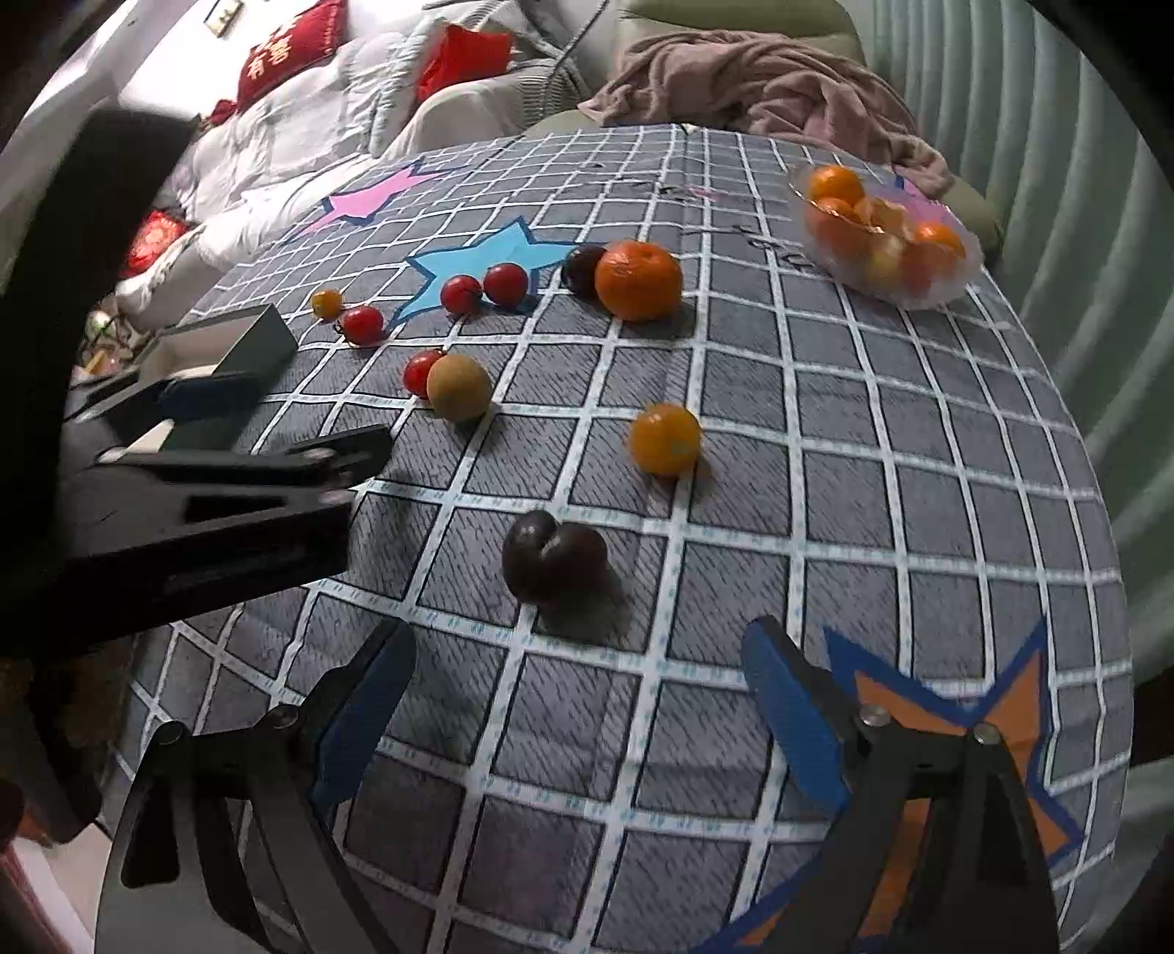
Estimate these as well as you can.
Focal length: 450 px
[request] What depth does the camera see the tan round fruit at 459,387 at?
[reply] 15.6 cm
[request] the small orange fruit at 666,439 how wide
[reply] 2.3 cm
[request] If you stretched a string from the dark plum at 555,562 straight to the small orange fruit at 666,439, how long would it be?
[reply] 5.2 cm
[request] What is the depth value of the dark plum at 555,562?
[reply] 11.5 cm
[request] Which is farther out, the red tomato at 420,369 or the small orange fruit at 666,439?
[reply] the red tomato
